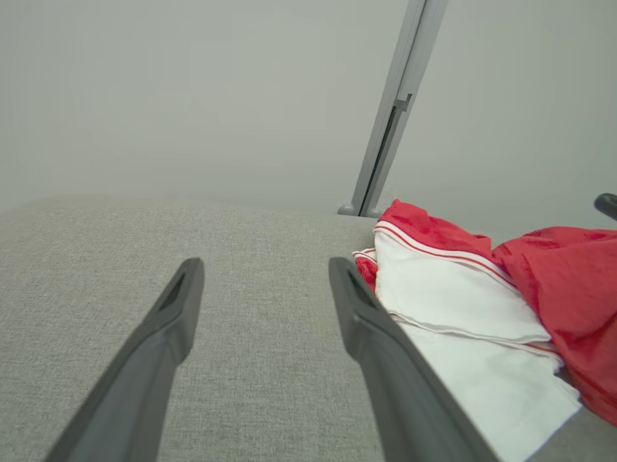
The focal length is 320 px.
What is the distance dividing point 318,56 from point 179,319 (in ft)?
2.155

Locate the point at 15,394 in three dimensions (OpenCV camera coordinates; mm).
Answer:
(-170, 95, 156)

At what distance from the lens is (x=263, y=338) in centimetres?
22.1

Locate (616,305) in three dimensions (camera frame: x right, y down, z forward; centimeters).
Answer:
(23.8, 5.8, 25.6)

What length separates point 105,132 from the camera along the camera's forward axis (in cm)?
62.5

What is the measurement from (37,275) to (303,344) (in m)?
0.231

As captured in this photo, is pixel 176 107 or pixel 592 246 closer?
pixel 592 246

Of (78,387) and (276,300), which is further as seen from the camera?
(276,300)

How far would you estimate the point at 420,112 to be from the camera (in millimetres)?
706

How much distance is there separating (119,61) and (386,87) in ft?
1.725

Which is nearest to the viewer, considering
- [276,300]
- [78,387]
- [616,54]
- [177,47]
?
[78,387]

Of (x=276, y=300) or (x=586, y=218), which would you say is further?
(x=586, y=218)

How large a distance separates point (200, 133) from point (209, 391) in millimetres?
590

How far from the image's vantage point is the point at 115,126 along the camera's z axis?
0.622 metres

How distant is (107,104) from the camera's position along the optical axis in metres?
0.599

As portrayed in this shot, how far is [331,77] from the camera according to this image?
0.644m

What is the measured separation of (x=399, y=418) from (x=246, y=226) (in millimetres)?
321

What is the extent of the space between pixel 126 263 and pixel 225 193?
0.479 metres

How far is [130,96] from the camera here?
0.600 metres

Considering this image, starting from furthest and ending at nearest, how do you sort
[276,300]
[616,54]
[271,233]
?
[616,54] → [271,233] → [276,300]

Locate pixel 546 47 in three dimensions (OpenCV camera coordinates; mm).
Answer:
(474, -368, 672)

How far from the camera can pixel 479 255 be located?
0.311 metres

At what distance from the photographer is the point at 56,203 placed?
354 millimetres
